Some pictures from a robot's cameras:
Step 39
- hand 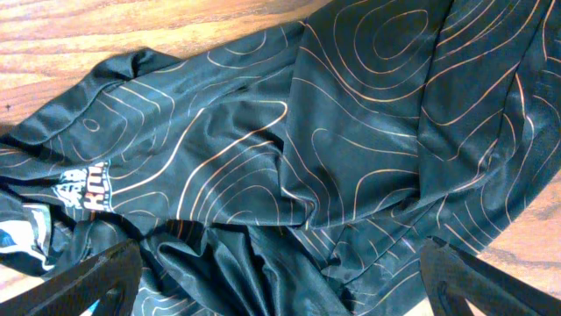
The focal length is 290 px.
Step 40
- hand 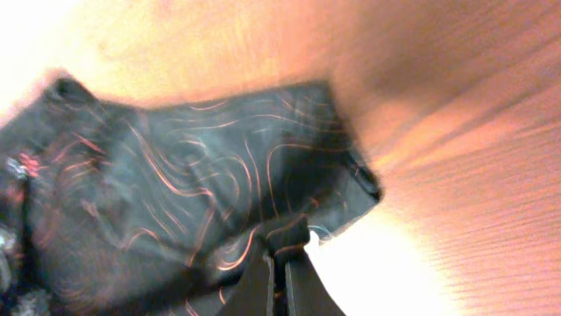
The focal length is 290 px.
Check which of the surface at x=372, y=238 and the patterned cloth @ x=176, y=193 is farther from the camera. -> the patterned cloth @ x=176, y=193
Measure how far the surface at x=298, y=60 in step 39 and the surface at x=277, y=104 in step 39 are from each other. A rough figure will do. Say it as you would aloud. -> four centimetres
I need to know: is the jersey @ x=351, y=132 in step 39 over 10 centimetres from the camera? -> yes
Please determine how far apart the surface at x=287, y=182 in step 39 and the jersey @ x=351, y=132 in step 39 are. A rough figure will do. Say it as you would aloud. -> six centimetres
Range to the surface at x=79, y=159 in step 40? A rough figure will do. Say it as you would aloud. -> thirty-seven centimetres
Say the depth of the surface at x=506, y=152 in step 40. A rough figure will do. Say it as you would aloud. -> nineteen centimetres
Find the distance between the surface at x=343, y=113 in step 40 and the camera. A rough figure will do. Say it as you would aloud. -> twenty-four centimetres
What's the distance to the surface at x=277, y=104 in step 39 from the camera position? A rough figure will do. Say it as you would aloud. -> twenty-four centimetres
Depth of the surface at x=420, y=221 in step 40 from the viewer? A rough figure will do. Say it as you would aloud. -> twenty-one centimetres
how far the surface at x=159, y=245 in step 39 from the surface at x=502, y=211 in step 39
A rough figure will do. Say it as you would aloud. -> twenty-eight centimetres
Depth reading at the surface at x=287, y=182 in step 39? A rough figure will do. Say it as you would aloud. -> twenty-three centimetres
